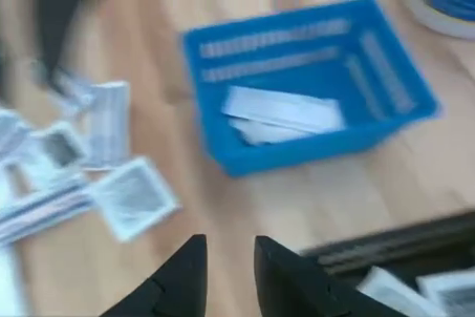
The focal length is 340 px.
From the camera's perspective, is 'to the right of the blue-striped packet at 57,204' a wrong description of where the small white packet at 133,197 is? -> no
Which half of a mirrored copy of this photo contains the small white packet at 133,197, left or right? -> right
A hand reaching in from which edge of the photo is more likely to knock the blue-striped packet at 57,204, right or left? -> left
